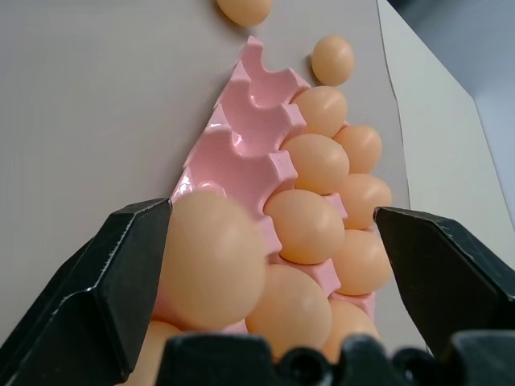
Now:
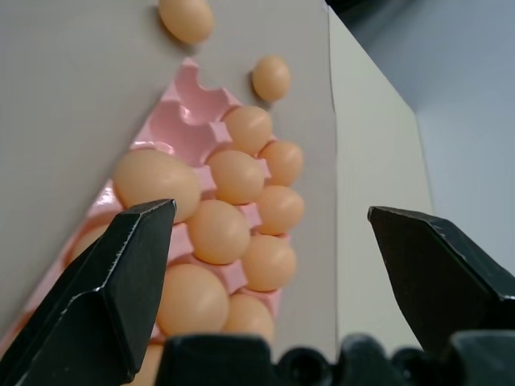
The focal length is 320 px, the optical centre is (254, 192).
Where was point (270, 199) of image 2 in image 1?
[353, 189]
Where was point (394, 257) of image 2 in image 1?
on the gripper
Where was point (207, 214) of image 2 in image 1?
[291, 206]
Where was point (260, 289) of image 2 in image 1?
[353, 293]
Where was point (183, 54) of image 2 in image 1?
[242, 38]
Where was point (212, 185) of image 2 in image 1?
[292, 172]
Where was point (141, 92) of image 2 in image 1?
[203, 78]
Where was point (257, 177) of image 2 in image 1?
[343, 160]
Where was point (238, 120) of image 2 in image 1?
[309, 102]
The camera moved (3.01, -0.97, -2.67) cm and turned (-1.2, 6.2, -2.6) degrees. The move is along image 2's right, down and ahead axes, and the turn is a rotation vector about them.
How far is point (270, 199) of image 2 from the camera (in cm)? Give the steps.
In image 1: (353, 189)
Lens distortion: small
Without the rotation = (353, 189) rotated by (1.2, -6.2, 2.6) degrees = (316, 186)
Disparity in x = 316 − 270 = 46 px
Pixels from centre = 316 − 254 = 62 px
Depth = (focal length × move right − pixels from centre × move ahead) ÷ disparity = (320 × 3.01 − 62 × (-2.67)) ÷ 46 = (963.2 − (-165.54)) ÷ 46 = 1128.74 ÷ 46 = 24.5 cm
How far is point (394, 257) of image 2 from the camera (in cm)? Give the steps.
In image 1: it moves with the camera, so can't triangulate
Estimated depth ≈ 8.9 cm
